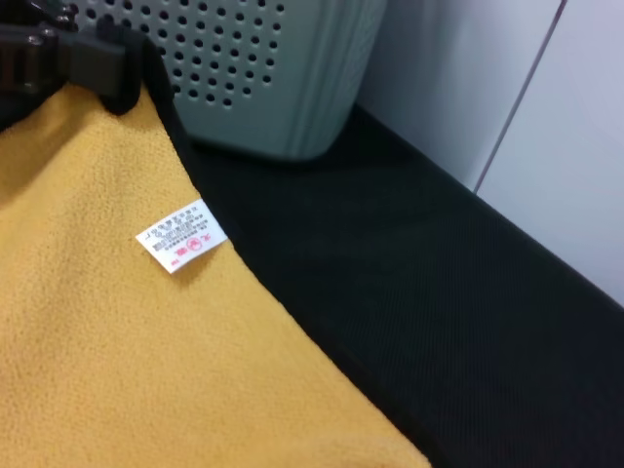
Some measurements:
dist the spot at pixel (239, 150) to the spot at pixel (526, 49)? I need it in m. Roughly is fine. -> approx 0.22 metres
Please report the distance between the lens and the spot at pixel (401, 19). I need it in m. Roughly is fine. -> About 0.52 metres from the camera.
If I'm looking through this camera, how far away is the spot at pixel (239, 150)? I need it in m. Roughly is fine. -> Somewhere near 0.38 metres.
